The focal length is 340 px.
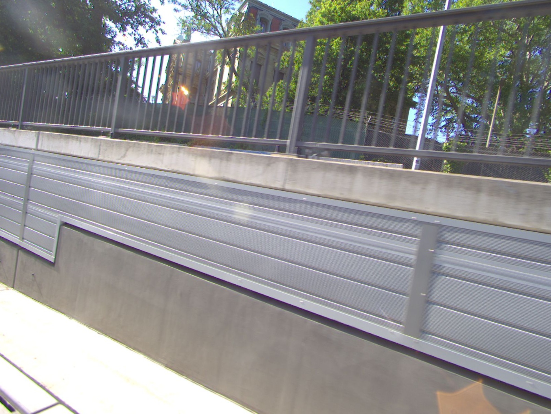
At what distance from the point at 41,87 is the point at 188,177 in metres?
3.50

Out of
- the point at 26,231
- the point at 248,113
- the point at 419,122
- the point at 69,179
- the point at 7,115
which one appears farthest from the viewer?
the point at 7,115

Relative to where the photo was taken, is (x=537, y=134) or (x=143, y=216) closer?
(x=537, y=134)

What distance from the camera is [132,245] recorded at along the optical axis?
11.0 ft

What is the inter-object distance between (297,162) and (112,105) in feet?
8.76

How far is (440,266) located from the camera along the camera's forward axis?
6.25 feet

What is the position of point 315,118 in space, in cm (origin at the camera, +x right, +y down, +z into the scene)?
(31, -65, 262)

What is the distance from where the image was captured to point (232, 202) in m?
2.74

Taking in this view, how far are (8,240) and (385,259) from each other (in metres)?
5.18

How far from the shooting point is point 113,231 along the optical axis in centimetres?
356

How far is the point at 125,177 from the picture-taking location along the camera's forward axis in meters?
3.50

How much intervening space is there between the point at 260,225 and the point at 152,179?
1.34 m

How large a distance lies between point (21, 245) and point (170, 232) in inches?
113

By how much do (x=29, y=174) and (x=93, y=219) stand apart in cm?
159

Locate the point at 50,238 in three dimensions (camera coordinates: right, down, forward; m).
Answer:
(-2.75, 0.37, 4.20)

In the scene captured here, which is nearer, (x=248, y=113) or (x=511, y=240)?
(x=511, y=240)

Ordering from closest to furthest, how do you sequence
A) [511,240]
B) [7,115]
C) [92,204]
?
[511,240] → [92,204] → [7,115]

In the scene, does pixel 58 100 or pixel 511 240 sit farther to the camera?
pixel 58 100

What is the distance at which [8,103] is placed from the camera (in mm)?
5588

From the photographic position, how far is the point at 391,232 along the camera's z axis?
2068mm

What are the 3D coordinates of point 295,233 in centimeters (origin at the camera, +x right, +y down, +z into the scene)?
(14, 18, 241)

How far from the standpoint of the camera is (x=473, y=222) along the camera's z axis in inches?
74.6

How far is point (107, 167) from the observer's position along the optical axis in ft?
12.0
